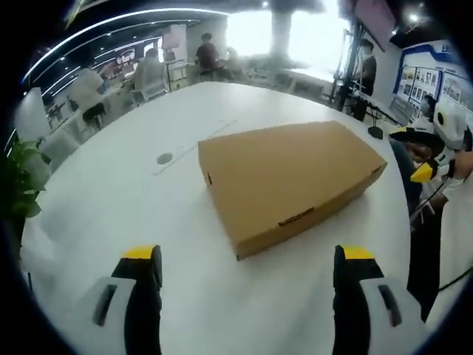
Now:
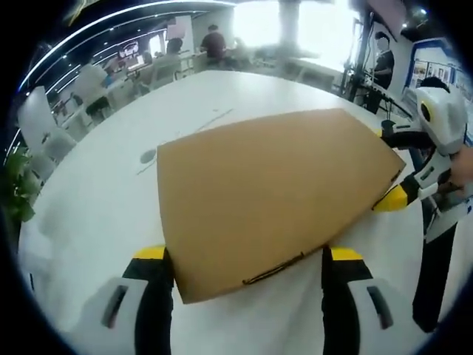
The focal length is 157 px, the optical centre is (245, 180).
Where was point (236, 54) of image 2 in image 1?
[228, 64]
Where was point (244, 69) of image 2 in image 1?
[236, 80]
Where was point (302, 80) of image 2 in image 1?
[293, 92]
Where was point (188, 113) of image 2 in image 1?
[195, 122]
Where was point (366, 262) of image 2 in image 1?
[361, 241]
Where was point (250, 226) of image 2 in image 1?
[280, 201]
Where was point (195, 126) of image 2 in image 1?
[204, 134]
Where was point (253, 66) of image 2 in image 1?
[245, 76]
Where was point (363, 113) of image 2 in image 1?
[353, 122]
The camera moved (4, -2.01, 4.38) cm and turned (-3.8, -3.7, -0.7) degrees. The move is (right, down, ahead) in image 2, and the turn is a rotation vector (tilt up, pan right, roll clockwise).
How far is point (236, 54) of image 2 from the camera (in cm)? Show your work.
Same point in image 1: (228, 64)
Lens distortion: too large to triangulate
Depth by eye ≈ 281.0 cm
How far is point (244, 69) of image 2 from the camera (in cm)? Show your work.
Same point in image 1: (236, 80)
Lens distortion: too large to triangulate
Depth by eye ≈ 308.1 cm
